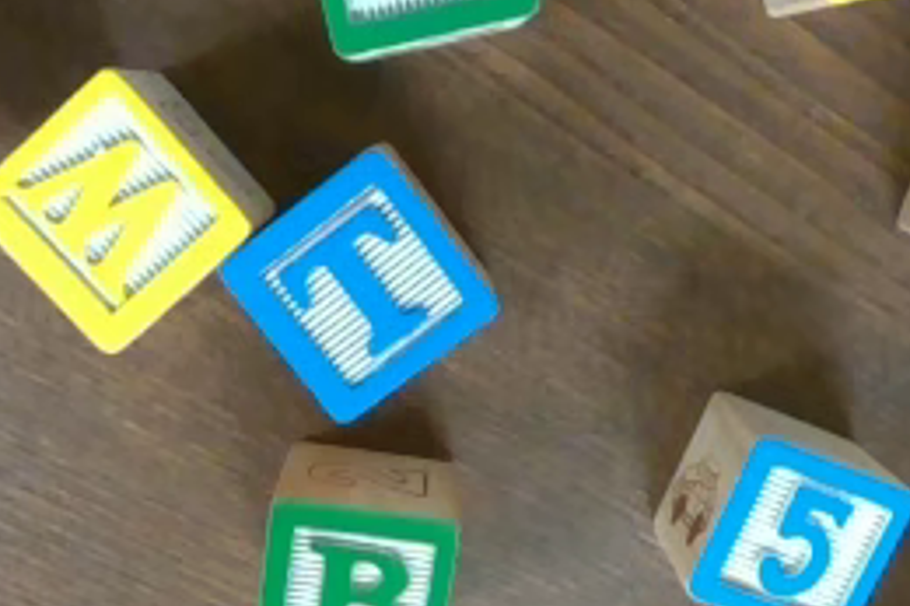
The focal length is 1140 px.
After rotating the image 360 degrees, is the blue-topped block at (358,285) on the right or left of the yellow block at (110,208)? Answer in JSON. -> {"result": "right"}
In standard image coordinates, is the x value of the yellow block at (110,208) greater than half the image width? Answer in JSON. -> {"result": "no"}
